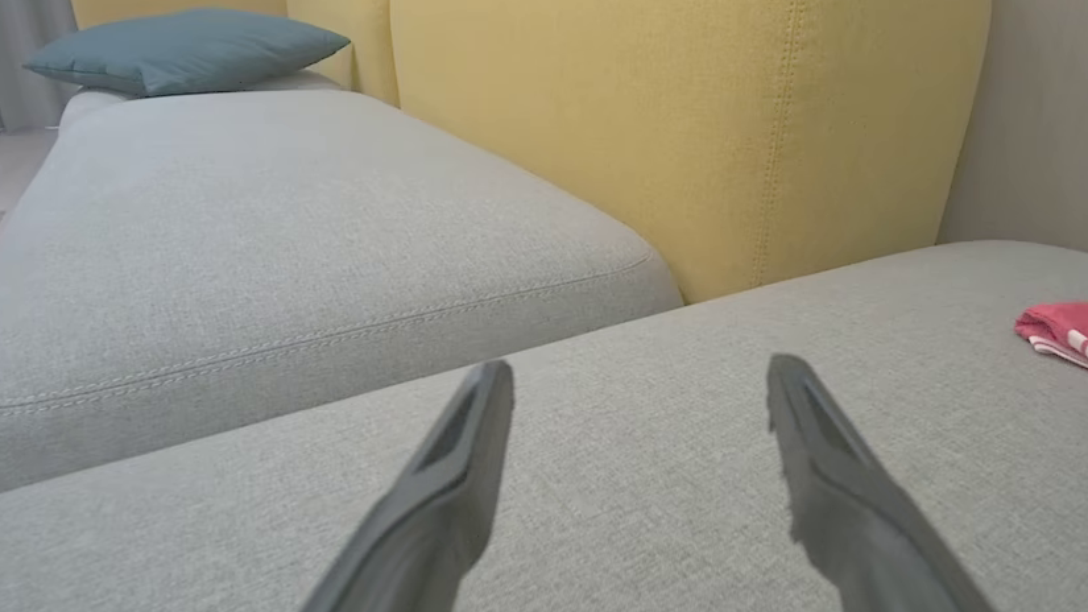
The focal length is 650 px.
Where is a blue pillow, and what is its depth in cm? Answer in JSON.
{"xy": [210, 48], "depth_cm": 128.1}
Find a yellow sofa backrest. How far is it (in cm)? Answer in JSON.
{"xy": [691, 34], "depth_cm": 58.5}
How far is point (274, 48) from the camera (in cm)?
136.6
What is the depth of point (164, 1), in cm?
208.9
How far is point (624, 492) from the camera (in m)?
0.23
